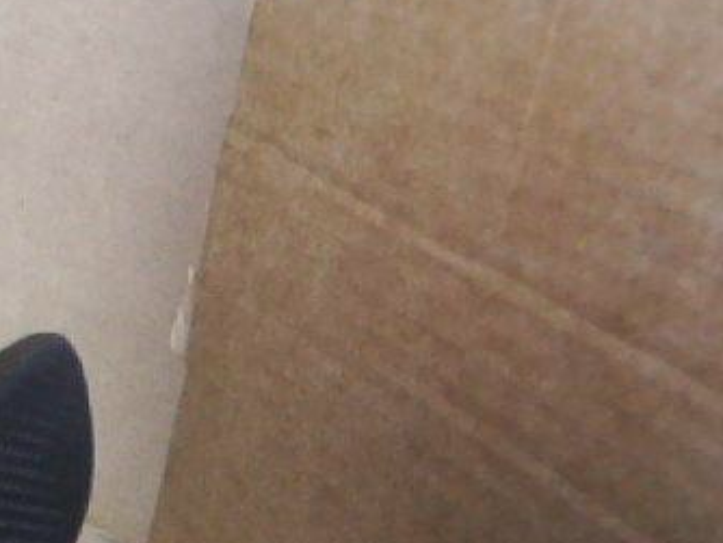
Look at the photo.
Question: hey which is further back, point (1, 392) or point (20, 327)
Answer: Point (20, 327) sits farther back.

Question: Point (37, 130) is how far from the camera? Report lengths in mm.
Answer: Looks like 208 millimetres.

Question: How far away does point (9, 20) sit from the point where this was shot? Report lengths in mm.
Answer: Roughly 204 millimetres from the viewpoint.

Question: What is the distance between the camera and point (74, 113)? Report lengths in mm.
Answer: 206 millimetres from the camera.

